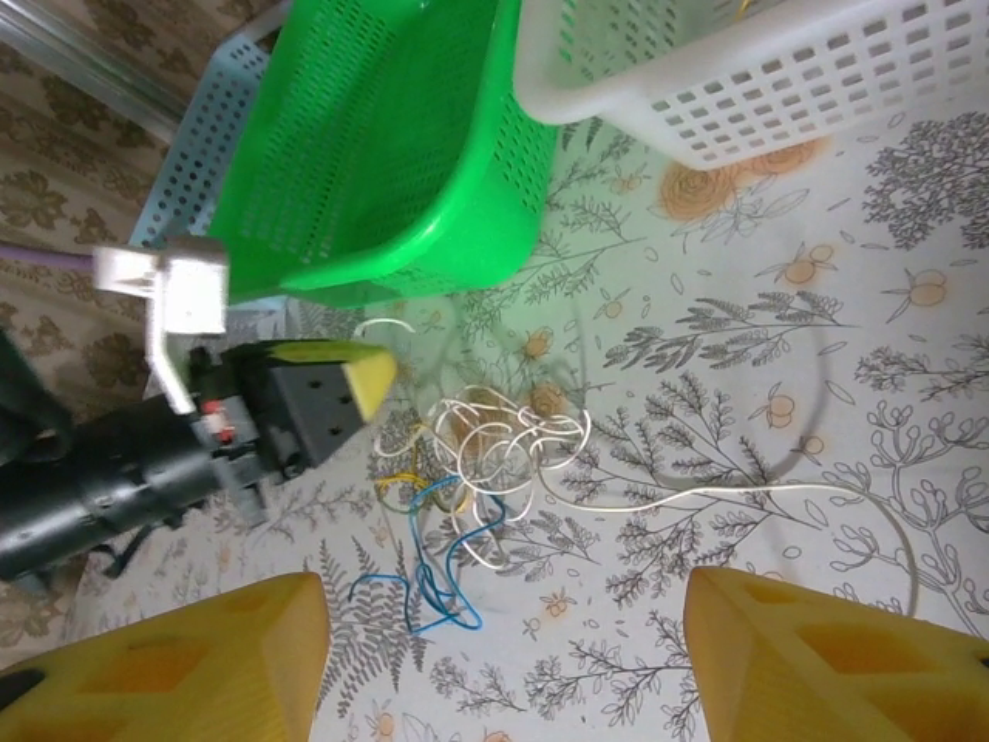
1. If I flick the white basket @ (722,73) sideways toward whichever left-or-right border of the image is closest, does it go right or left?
Right.
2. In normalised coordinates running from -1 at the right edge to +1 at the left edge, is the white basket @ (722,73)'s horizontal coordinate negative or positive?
Negative.
